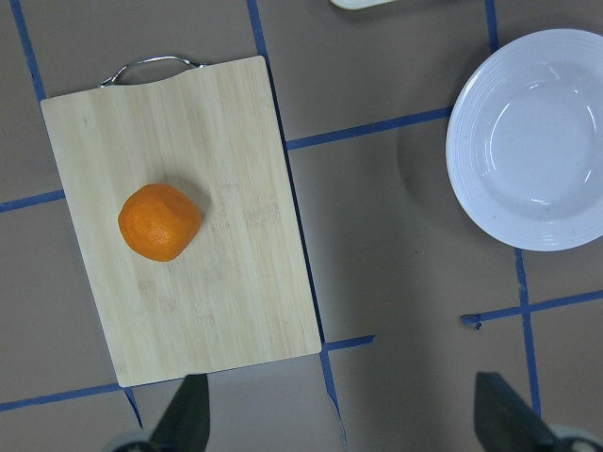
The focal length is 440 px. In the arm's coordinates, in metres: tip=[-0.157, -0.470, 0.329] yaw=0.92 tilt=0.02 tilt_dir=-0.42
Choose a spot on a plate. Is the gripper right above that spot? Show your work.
Plate: pixel (524, 140)
Where the gripper would land: (316, 240)
Offset right in the picture ≈ 0.226 m
Offset up in the picture ≈ 0.104 m
Picture right, in the arm's axes = (cos(yaw), sin(yaw)) = (cos(0.92), sin(0.92)) = (0.606, 0.796)
Picture up, in the arm's axes = (-sin(yaw), cos(yaw)) = (-0.796, 0.606)
Move = offset right × picture right + offset up × picture up = 0.226 × (0.606, 0.796) + 0.104 × (-0.796, 0.606) = (0.054, 0.243) m
Goal = tip + move = (-0.157, -0.470) + (0.054, 0.243) = (-0.103, -0.227) m
Length of the move = √(0.054² + 0.243²) = 0.249 m
Lined up (within 0.02 m)? 0.249 ≥ 0.02, so no
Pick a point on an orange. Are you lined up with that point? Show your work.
Orange: pixel (160, 220)
Where the gripper would land: (316, 240)
Offset right in the picture ≈ -0.150 m
Offset up in the picture ≈ 0.034 m
Picture right, in the arm's axes = (cos(yaw), sin(yaw)) = (cos(0.92), sin(0.92)) = (0.606, 0.796)
Picture up, in the arm's axes = (-sin(yaw), cos(yaw)) = (-0.796, 0.606)
Move = offset right × picture right + offset up × picture up = -0.150 × (0.606, 0.796) + 0.034 × (-0.796, 0.606) = (-0.118, -0.099) m
Goal = tip + move = (-0.157, -0.470) + (-0.118, -0.099) = (-0.275, -0.569) m
Length of the move = √((-0.118)² + (-0.099)²) = 0.154 m
Lined up (within 0.02 m)? 0.154 ≥ 0.02, so no
